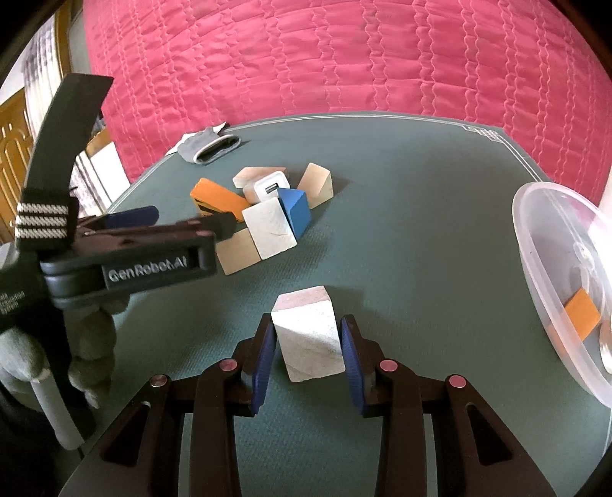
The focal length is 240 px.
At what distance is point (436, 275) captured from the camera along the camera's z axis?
14.1cm

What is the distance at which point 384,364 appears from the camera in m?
0.076

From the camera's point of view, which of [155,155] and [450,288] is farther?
[155,155]

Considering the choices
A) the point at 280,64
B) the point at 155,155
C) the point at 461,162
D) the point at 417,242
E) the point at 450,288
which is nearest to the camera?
the point at 450,288

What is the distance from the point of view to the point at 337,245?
17.4 cm

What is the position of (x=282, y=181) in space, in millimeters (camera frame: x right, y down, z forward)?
(-21, -67, 195)

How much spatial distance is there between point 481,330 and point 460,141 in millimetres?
311

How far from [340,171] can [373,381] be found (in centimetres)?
22.5

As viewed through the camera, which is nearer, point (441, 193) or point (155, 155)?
point (441, 193)

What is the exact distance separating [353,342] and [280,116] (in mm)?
514

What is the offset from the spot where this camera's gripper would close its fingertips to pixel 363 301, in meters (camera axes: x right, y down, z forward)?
(0.034, -0.011, 0.011)

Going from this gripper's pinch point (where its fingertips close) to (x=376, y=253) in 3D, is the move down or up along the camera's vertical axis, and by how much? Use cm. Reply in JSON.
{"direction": "up", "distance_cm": 4.0}

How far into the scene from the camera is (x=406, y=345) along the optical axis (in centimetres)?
11.6

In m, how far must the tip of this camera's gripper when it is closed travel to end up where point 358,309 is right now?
0.032

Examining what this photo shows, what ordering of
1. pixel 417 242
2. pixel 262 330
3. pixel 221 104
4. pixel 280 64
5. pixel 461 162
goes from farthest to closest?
pixel 221 104 → pixel 280 64 → pixel 461 162 → pixel 417 242 → pixel 262 330

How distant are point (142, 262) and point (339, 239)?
13.7 centimetres

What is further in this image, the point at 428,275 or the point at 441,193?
the point at 441,193

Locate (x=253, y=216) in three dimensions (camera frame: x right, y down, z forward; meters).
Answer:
(-0.040, -0.033, 0.174)

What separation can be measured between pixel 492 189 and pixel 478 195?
0.108 feet

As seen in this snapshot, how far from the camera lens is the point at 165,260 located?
0.081 m

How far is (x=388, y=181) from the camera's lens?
0.222 metres

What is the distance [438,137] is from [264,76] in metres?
0.380

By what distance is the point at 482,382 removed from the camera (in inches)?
3.50

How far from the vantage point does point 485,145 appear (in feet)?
0.868

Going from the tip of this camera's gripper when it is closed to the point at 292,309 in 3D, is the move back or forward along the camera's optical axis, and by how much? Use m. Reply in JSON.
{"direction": "back", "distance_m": 0.020}

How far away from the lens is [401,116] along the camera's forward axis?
1.205 feet

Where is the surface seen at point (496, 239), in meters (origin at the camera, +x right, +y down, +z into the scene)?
(0.158, -0.016, 0.149)
